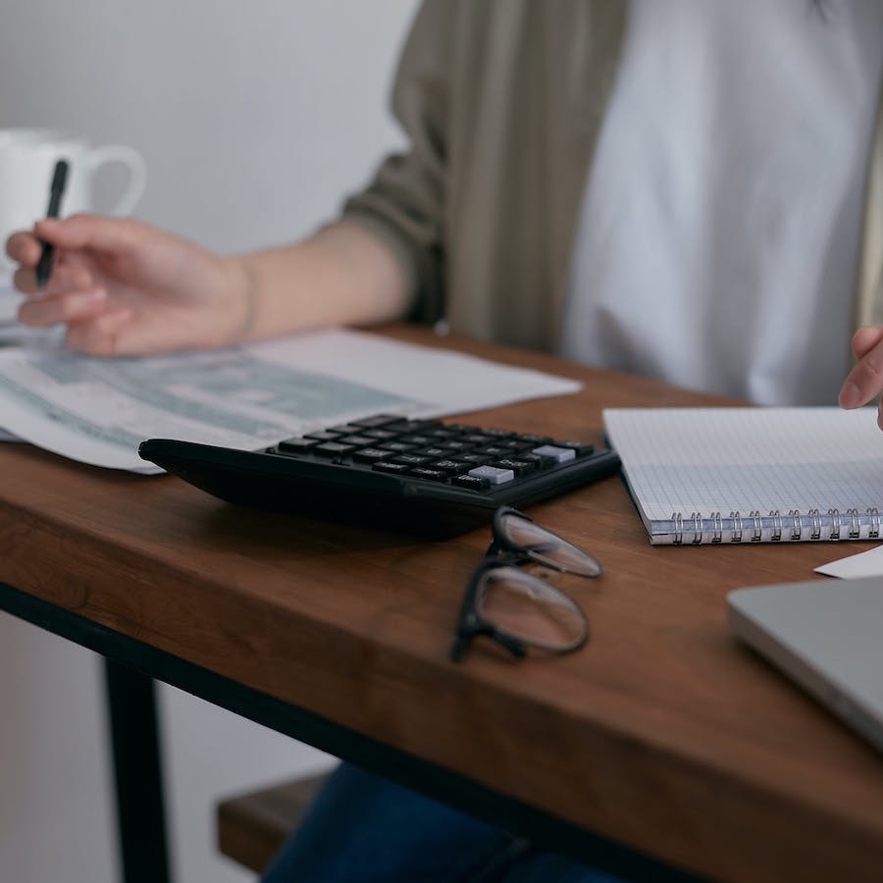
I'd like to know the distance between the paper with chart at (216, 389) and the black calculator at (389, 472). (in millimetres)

The 3D distance between the paper with chart at (216, 389) and the black calculator at (389, 472) comes to 240 millimetres.

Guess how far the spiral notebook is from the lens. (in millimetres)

The distance between the lens and the spiral notebook is 886 millimetres.

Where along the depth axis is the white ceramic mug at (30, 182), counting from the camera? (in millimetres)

The range from the camera to the white ceramic mug at (30, 182) is 1219 millimetres.

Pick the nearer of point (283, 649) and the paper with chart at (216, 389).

From the camera's viewpoint, the closer of point (283, 649) and the paper with chart at (216, 389) is point (283, 649).

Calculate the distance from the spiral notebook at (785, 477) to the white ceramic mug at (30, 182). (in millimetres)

As the crow flies, the spiral notebook at (785, 477) to the white ceramic mug at (30, 182) is 552 millimetres.

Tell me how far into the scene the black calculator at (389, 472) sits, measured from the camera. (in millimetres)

Measured from the camera, the black calculator at (389, 472) is 832 millimetres away.

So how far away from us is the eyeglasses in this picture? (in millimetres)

By my estimate, the eyeglasses are 757 millimetres from the camera.

